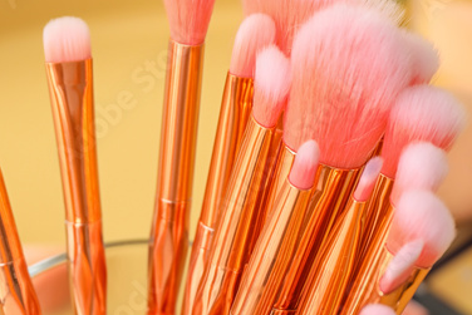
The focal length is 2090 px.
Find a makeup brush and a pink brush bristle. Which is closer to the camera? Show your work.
Makeup brush: pixel (173, 173), depth ~ 39.9 cm
Pink brush bristle: pixel (345, 83), depth ~ 35.3 cm
Depths: 35.3 < 39.9
Closer to the camera: pink brush bristle
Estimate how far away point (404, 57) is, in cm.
35.6
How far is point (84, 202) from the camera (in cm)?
39.6
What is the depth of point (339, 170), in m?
0.371
